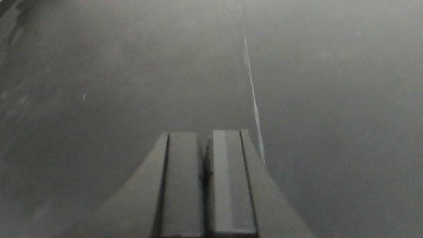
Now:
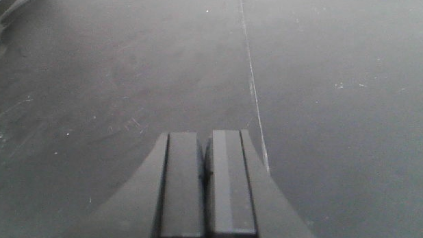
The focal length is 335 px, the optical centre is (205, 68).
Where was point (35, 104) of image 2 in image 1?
[54, 74]
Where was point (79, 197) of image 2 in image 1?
[97, 143]
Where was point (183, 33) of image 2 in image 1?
[185, 15]
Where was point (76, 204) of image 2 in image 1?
[95, 147]
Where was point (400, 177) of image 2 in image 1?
[368, 122]
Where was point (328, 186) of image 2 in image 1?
[308, 130]
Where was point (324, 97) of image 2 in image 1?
[308, 64]
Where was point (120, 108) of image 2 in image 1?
[130, 75]
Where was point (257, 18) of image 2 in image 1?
[252, 1]
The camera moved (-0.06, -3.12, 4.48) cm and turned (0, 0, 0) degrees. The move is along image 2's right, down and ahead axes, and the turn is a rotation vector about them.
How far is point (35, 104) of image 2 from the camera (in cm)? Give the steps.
Match in image 1: (54, 74)
Lens distortion: small
Without the rotation = (54, 74) rotated by (0, 0, 0) degrees = (54, 74)
Shift in y = 74 - 104 = -30 px
Pixels from centre = 74 - 68 = 6 px
Depth = (focal length * move down - pixels from centre * move ahead) / shift = (335 * (-3.12) - 6 * 4.48) / (-30) = (-1045.2 - 26.88) / (-30) = -1072.08 / (-30) = 35.7 cm
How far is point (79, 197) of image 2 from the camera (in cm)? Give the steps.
Match in image 1: (97, 143)
Lens distortion: small
Without the rotation = (97, 143) rotated by (0, 0, 0) degrees = (97, 143)
Shift in y = 143 - 197 = -54 px
Pixels from centre = 143 - 68 = 75 px
Depth = (focal length * move down - pixels from centre * move ahead) / shift = (335 * (-3.12) - 75 * 4.48) / (-54) = (-1045.2 - 336) / (-54) = -1381.2 / (-54) = 25.6 cm
